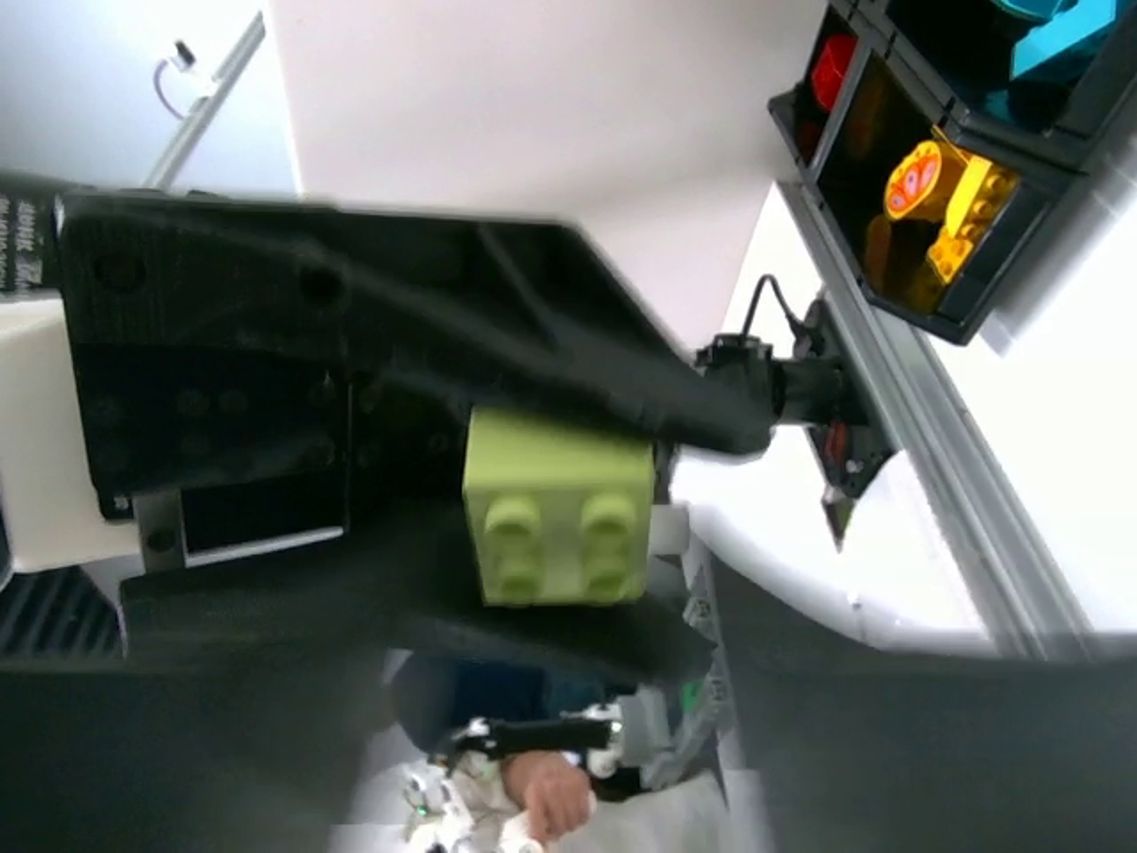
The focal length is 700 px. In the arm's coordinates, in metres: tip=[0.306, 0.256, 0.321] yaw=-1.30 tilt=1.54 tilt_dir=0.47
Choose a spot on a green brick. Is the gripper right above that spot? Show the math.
Green brick: pixel (558, 496)
Going straight down, the gripper lands: right of the picture
Gap right in the picture ≈ 0.031 m, ignoring height (the point only appears left of the landing spot because of the viewpoint)
Gap up in the picture ≈ -0.010 m
Picture right, in the arm's axes = (cos(yaw), sin(yaw)) = (cos(-1.30), sin(-1.30)) = (0.267, -0.964)
Picture up, in the arm's axes = (-sin(yaw), cos(yaw)) = (0.964, 0.267)
Move = gap right · picture right + gap up · picture up = 0.031 · (0.267, -0.964) + (-0.010) · (0.964, 0.267) = (-0.001, -0.033) m
Goal = tip + move = (0.306, 0.256) + (-0.001, -0.033) = (0.305, 0.223) m
Length of the move = √((-0.001)² + (-0.033)²) = 0.033 m
Lined up (within 0.02 m)? 0.033 ≥ 0.02, so no
